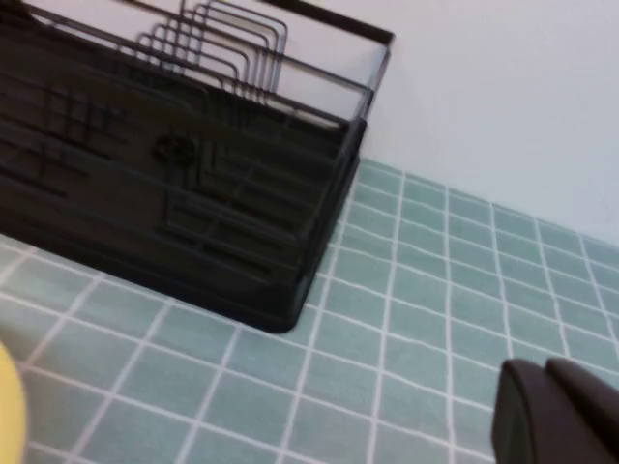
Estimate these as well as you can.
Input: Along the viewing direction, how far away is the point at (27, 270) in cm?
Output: 34.8 centimetres
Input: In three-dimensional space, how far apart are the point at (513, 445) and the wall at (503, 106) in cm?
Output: 47.2 centimetres
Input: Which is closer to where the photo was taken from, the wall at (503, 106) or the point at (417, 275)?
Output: The point at (417, 275)
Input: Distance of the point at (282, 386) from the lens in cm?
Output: 33.0 centimetres
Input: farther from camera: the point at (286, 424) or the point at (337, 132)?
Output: The point at (337, 132)
